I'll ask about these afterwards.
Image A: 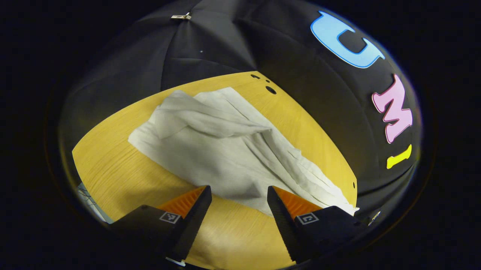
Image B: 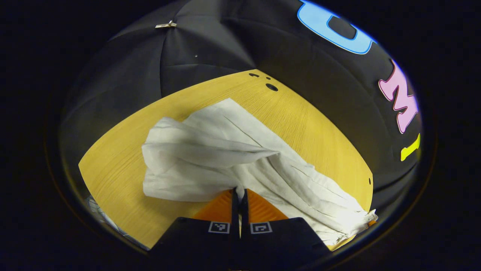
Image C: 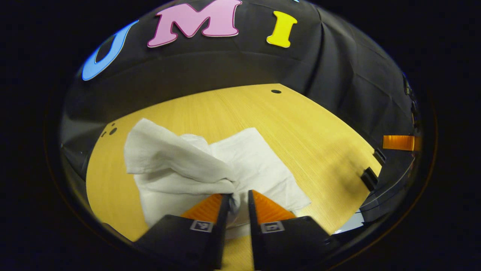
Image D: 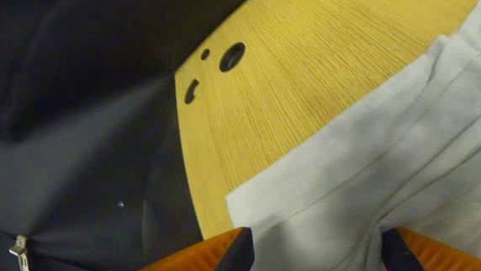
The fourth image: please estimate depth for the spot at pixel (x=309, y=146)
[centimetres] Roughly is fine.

23 cm

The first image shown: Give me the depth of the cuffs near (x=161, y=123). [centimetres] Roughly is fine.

15 cm

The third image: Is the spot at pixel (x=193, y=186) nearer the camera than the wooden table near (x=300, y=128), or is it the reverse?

the spot at pixel (x=193, y=186)

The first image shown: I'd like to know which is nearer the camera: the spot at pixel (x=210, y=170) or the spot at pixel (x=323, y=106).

the spot at pixel (x=210, y=170)

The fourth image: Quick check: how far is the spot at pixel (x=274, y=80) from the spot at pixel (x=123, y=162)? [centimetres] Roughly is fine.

41 cm

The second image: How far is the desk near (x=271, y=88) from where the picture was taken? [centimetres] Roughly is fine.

41 cm

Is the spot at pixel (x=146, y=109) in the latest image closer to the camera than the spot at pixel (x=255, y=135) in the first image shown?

nope

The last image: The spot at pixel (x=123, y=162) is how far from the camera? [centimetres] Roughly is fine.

56 cm

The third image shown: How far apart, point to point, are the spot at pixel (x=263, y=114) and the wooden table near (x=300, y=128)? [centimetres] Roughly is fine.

13 cm

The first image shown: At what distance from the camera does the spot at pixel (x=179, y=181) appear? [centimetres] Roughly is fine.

13 cm

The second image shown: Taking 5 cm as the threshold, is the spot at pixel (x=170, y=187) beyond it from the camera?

yep

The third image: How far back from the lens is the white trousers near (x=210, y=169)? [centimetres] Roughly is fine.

16 cm

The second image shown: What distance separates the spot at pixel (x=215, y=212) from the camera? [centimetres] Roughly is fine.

8 cm

